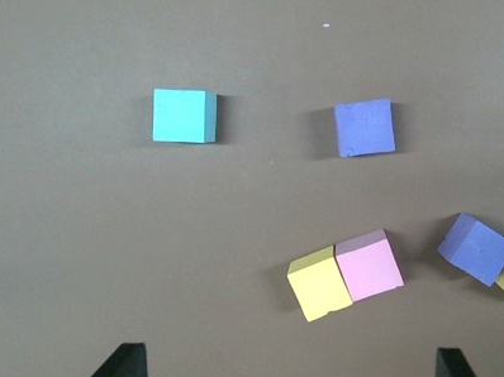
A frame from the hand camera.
> Would it be a mistake to describe the yellow block at x=314, y=276 as being to the left of the purple-blue matte foam cube at x=472, y=246 in this photo?
no
> Would the claim 'the yellow block at x=314, y=276 sits to the left of the purple-blue matte foam cube at x=472, y=246 from the camera's view' be a mistake?
no
